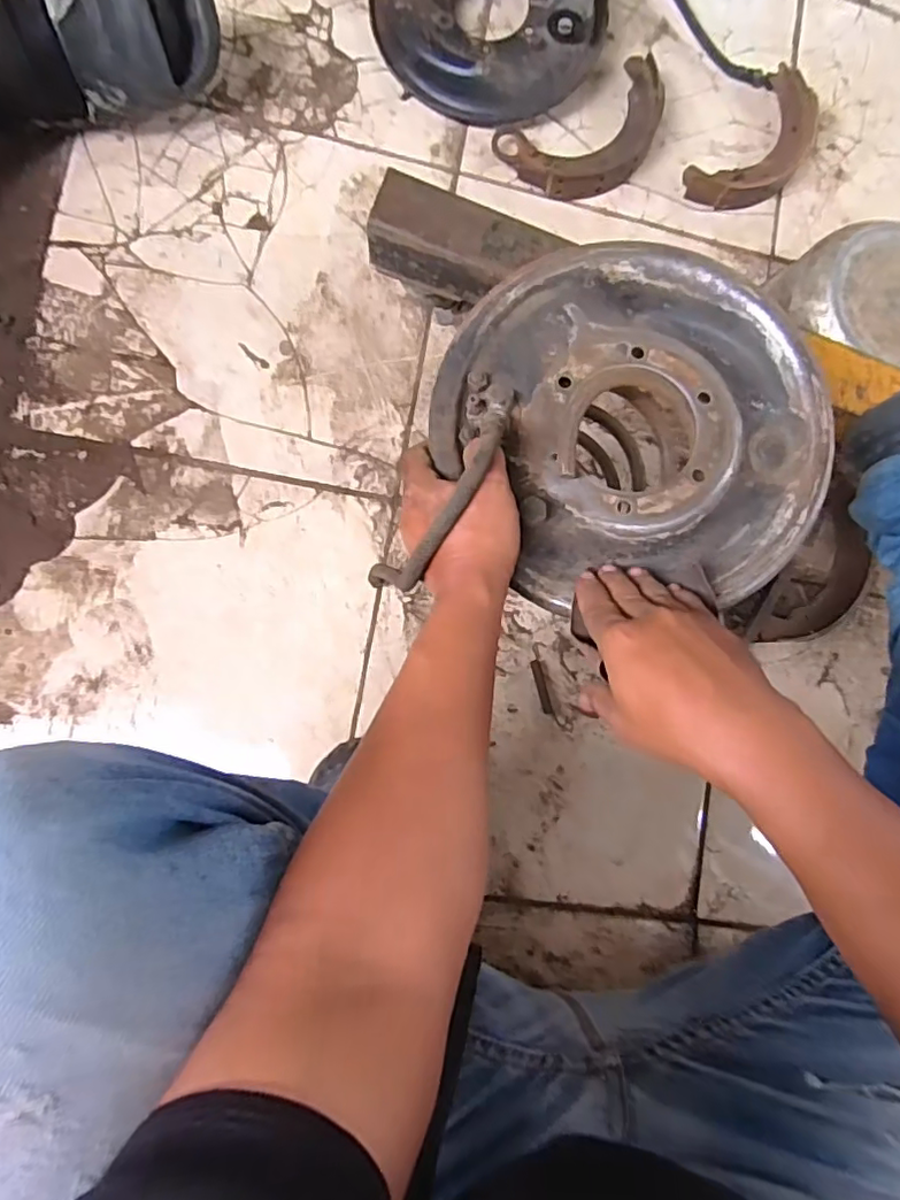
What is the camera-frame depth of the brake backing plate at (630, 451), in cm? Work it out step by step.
Edge pixels: (427, 429), (833, 429)
Real span across the view ~ 27.9 cm
Apparent span = 833 - 427 = 406 px
Focal length ~ 650 px
Depth = focal length * real span / apparent span = 650 * 27.9 / 406 = 44.7 cm
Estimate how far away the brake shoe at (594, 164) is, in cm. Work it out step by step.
Edge pixels: (494, 155), (656, 65)
Real span across the view ~ 22.3 cm
Apparent span = sqrt((656 - 494)**2 + (155 - 65)**2) = 185 px
Depth = focal length * real span / apparent span = 650 * 22.3 / 185 = 78.4 cm
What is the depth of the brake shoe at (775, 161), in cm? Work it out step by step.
Edge pixels: (800, 73), (686, 200)
Real span across the view ~ 21.5 cm
Apparent span = sqrt((800 - 686)**2 + (200 - 73)**2) = 171 px
Depth = focal length * real span / apparent span = 650 * 21.5 / 171 = 81.7 cm
